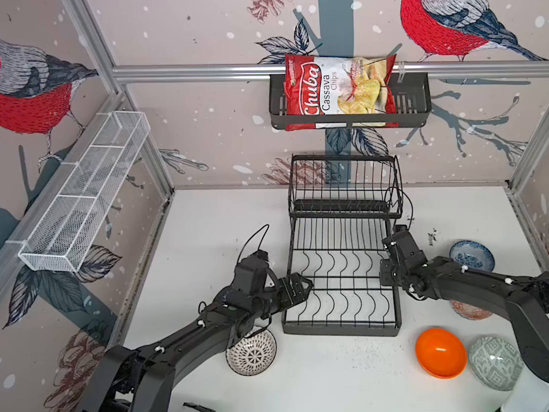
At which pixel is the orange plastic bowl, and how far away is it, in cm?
(440, 352), 86.3 cm
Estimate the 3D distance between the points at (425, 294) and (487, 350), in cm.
28.9
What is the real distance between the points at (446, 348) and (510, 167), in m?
0.713
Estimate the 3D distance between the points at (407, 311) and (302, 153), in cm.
59.1
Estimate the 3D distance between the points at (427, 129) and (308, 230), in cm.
48.9
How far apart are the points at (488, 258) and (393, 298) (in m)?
0.295
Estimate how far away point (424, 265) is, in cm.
71.9
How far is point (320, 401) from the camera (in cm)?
80.7
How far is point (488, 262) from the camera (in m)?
0.997
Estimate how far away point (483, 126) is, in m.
1.135
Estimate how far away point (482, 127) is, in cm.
113.5
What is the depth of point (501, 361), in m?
0.847
